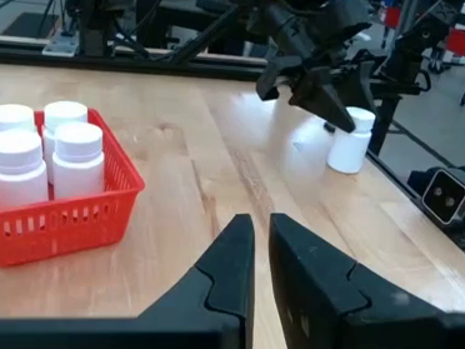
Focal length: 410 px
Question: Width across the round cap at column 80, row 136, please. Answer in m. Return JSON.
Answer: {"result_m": 0.03}

